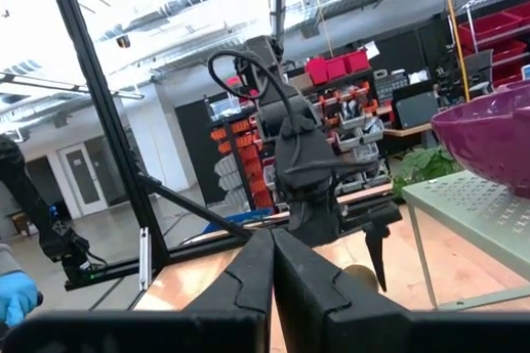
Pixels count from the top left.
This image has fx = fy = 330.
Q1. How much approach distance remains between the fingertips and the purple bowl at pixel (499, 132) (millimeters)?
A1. 111

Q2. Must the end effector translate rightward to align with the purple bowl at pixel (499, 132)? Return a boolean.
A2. true

